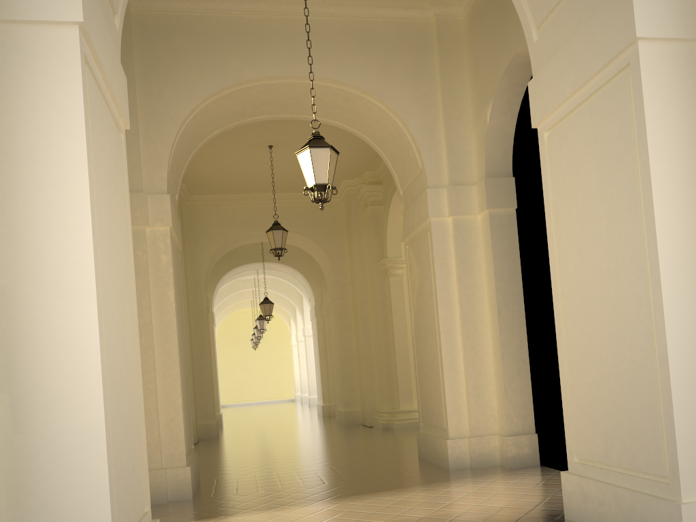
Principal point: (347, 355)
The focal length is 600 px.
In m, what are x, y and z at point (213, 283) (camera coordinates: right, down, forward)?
(-4.67, -2.51, 20.69)

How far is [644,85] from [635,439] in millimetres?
2487

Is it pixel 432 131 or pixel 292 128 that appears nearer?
pixel 432 131

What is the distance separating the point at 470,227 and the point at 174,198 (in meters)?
4.33

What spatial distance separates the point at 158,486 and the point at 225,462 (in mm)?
3503

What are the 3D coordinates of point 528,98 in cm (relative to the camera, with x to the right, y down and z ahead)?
(235, -334, 774)

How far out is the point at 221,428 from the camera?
1961 cm

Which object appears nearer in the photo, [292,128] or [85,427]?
[85,427]

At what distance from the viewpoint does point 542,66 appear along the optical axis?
17.4 ft

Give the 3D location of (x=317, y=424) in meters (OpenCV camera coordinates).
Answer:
(-0.92, 2.09, 18.14)

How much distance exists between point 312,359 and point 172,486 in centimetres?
2268

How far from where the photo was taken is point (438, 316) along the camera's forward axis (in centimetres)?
849

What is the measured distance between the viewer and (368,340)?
15.9 metres

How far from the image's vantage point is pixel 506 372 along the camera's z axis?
8167mm

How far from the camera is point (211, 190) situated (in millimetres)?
15801

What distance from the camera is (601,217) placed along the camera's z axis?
4.61 metres

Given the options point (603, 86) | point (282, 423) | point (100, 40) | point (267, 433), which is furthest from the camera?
point (282, 423)

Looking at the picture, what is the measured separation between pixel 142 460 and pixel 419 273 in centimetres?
580

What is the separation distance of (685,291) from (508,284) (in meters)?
4.22

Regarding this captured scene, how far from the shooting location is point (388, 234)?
14.8m

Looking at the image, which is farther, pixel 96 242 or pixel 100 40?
pixel 100 40

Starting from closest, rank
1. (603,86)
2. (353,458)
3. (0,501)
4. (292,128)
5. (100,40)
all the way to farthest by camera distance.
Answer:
1. (0,501)
2. (100,40)
3. (603,86)
4. (353,458)
5. (292,128)

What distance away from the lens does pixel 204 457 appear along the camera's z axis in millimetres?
12127
